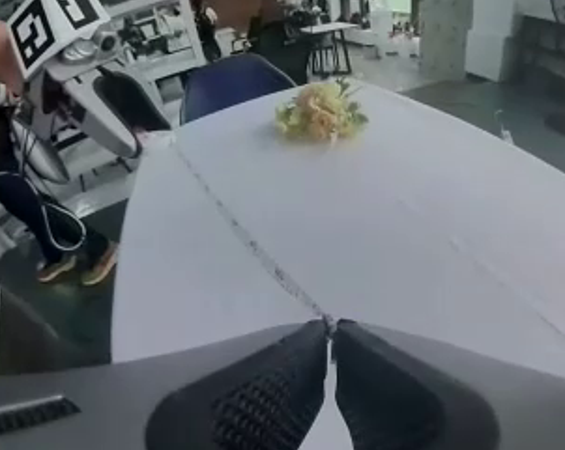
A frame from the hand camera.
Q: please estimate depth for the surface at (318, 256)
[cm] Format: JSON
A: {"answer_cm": 35.0}
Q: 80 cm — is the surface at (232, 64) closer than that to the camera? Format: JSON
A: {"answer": false}
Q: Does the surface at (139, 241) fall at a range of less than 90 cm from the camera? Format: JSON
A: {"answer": true}
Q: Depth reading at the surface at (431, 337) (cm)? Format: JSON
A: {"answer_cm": 24.4}
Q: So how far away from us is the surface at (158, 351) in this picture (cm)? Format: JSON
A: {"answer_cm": 30.7}
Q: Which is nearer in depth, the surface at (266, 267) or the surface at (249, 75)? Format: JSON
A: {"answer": "surface at (266, 267)"}
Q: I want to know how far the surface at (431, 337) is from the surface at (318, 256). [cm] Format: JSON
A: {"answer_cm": 15.9}
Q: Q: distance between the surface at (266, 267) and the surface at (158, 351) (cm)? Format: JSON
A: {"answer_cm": 15.9}
